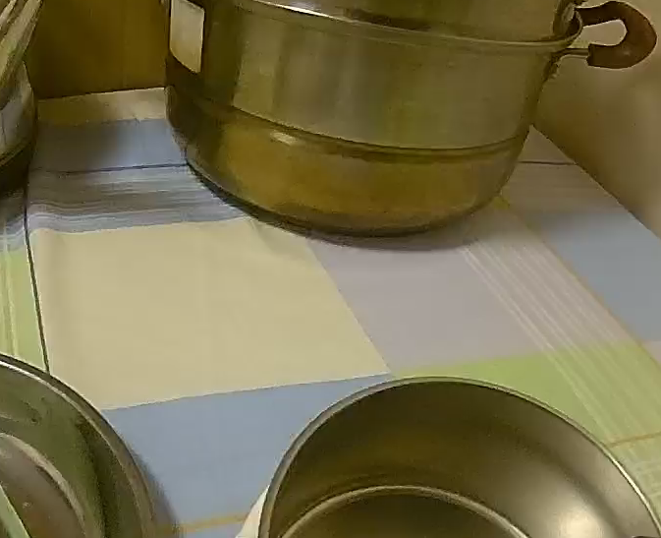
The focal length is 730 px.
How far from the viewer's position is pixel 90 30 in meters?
0.554

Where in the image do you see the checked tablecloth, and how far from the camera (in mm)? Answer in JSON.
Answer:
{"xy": [222, 307], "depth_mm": 392}

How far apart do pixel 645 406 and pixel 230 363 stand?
23.4cm

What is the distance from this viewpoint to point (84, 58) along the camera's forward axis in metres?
0.567

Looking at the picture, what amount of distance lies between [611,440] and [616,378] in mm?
52

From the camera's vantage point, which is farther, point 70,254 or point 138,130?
point 138,130

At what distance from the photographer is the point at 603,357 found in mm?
414

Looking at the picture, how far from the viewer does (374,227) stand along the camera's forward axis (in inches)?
17.75

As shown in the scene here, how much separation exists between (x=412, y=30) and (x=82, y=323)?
0.228 metres

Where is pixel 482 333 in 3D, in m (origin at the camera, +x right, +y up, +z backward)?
(0.087, -0.036, -0.412)

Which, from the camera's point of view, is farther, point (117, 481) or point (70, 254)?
point (70, 254)

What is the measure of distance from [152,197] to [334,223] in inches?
4.74

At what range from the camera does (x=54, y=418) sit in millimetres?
283

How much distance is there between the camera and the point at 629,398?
0.389m

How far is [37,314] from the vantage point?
365mm

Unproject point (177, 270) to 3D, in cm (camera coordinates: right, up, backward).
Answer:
(-8.7, 0.0, -41.1)

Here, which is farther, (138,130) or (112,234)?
(138,130)

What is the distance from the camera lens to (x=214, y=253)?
0.431 m
